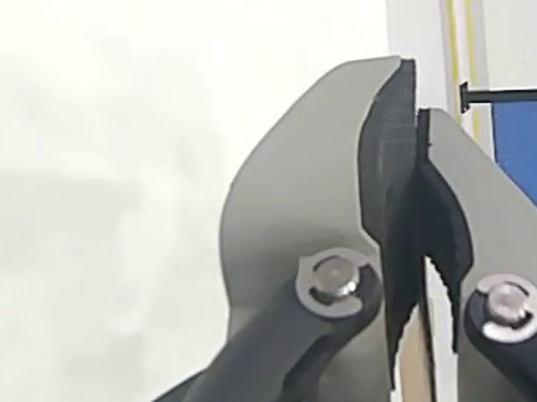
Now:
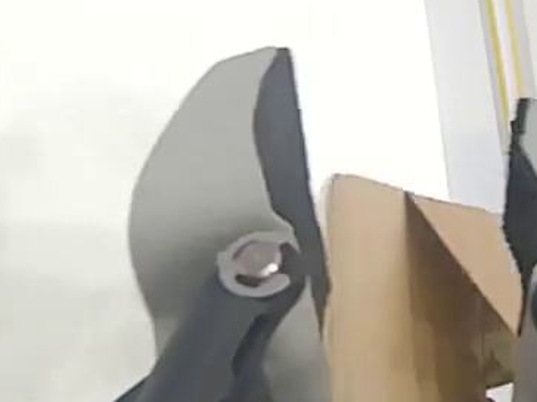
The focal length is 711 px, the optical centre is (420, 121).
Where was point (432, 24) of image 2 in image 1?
out of view
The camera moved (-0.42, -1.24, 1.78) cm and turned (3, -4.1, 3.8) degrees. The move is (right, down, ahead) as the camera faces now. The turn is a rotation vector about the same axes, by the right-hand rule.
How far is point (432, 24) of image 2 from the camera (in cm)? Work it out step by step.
In image 1: out of view, so can't triangulate
Depth by eye: about 255.7 cm
